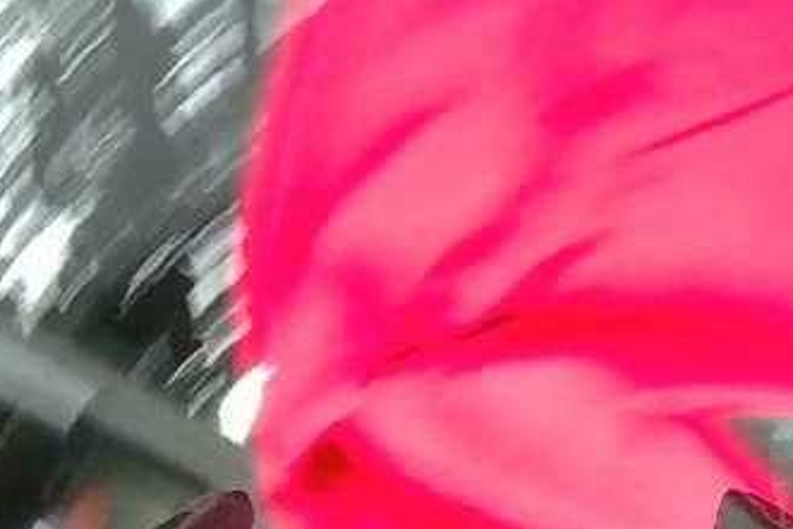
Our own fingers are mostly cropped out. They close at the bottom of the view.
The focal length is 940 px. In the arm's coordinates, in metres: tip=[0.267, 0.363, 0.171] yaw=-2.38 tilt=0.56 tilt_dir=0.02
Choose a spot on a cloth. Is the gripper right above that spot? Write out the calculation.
Cloth: at (681, 118)
Where the gripper would land: (710, 220)
Gap right in the picture: about -0.011 m
Gap up in the picture: about 0.029 m
Picture right, in the arm's axes = (cos(yaw), sin(yaw)) = (cos(-2.38), sin(-2.38)) = (-0.724, -0.690)
Picture up, in the arm's axes = (-sin(yaw), cos(yaw)) = (0.690, -0.724)
Move = gap right * picture right + gap up * picture up = -0.011 * (-0.724, -0.690) + 0.029 * (0.690, -0.724) = (0.028, -0.013) m
Target = tip + move = (0.267, 0.363) + (0.028, -0.013) = (0.295, 0.350) m
Distance to move = sqrt(0.028^2 + (-0.013)^2) = 0.031 m
Lined up (within 0.02 m)? 0.031 >= 0.02, so no
